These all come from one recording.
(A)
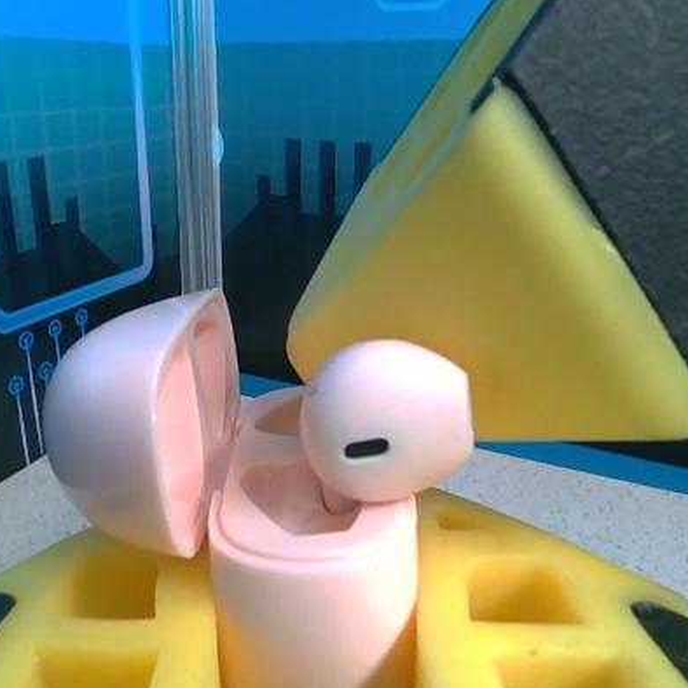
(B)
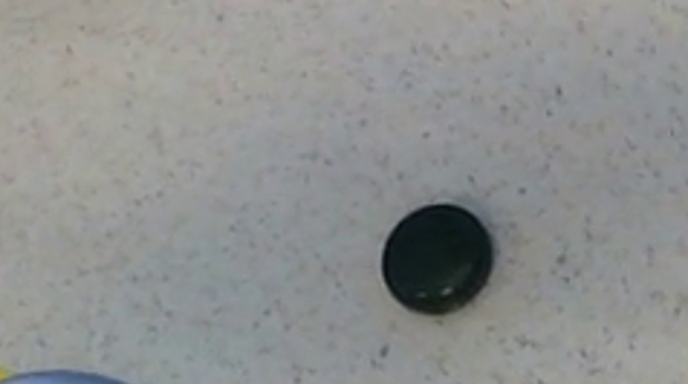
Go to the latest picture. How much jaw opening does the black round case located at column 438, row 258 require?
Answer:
Approximately 4.9cm.
